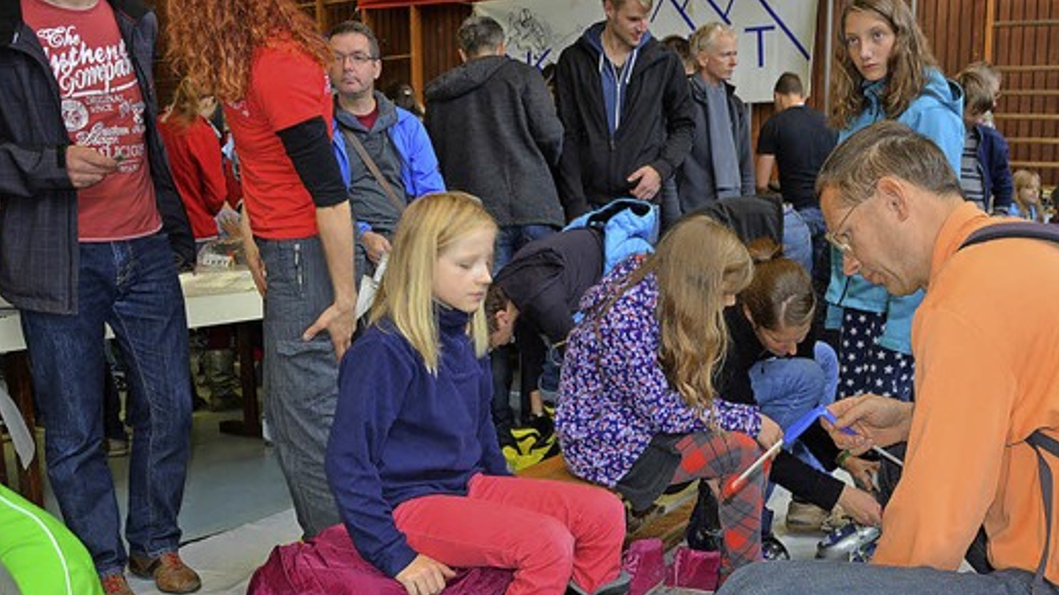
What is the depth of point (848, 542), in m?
2.961
